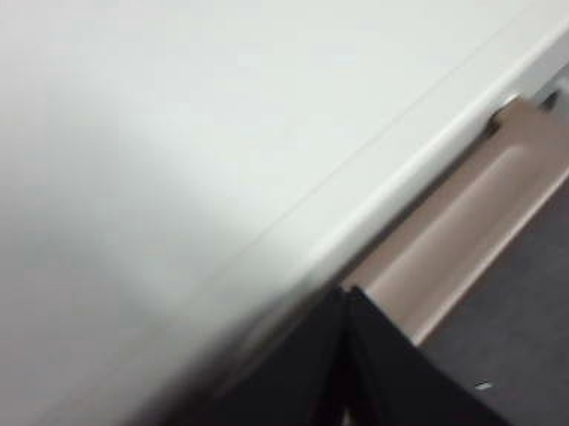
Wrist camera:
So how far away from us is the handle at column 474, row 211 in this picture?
0.171 m.
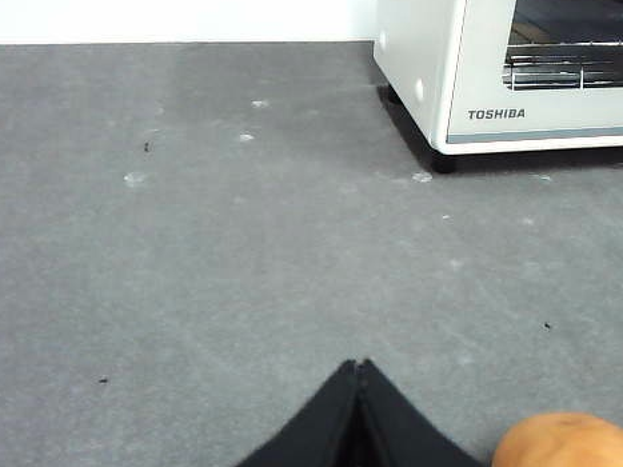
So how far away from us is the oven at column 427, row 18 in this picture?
0.418 m.
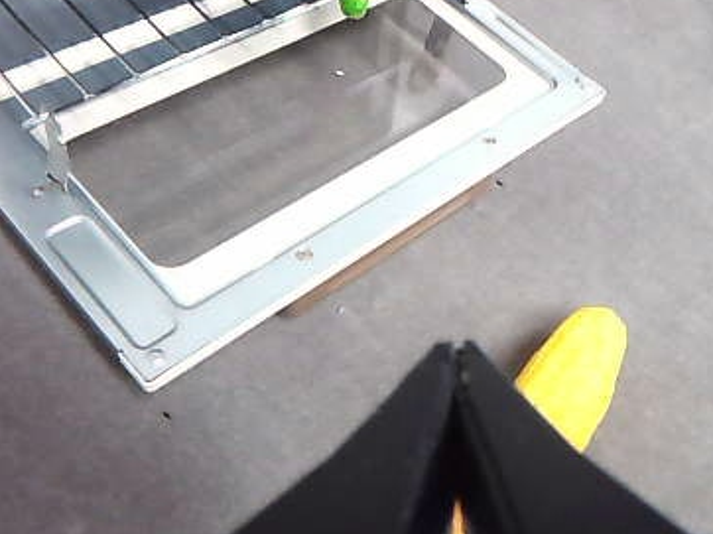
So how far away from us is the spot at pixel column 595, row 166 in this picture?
0.513 m.
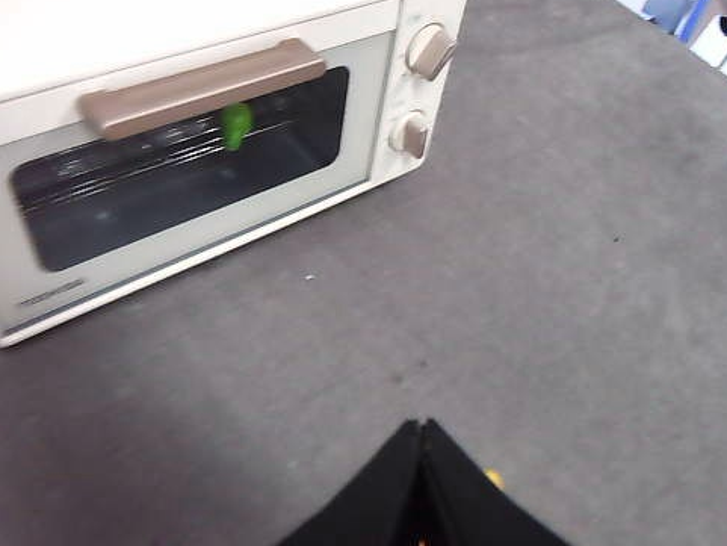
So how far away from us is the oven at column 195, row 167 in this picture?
0.454 m.
